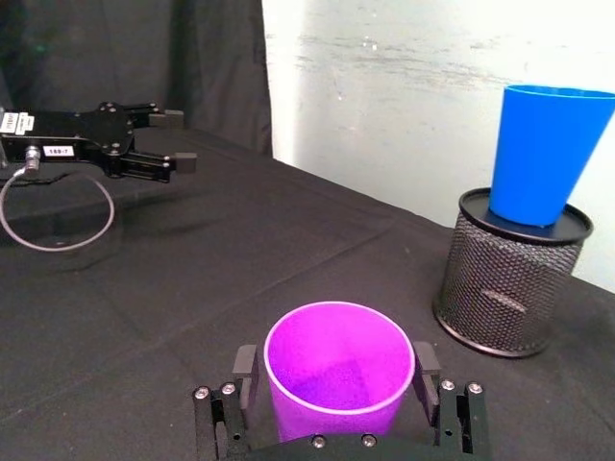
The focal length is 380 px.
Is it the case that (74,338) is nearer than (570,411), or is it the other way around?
(570,411)

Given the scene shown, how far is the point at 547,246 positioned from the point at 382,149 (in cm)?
64.0

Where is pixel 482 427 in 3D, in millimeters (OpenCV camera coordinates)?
(56, 63, 120)

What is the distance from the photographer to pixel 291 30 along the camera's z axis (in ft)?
3.033

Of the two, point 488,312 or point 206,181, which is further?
point 206,181

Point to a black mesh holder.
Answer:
(509, 278)

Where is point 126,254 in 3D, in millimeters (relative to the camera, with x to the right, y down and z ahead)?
(-177, 23, 370)

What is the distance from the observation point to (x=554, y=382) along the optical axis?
0.819 ft

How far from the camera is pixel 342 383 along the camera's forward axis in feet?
0.567

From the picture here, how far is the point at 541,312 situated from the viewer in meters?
0.253

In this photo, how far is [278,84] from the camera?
1.014 m

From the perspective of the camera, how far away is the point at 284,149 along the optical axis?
107.8 centimetres

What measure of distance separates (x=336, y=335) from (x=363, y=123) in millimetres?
753

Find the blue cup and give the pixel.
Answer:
(544, 155)

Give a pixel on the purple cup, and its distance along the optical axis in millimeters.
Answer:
(338,370), 172 millimeters

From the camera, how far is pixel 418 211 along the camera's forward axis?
820 millimetres

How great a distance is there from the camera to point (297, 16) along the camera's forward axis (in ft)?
2.951

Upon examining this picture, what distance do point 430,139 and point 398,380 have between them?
0.674 meters

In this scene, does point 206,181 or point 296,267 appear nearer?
point 296,267

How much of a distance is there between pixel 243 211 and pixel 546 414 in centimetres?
35.7
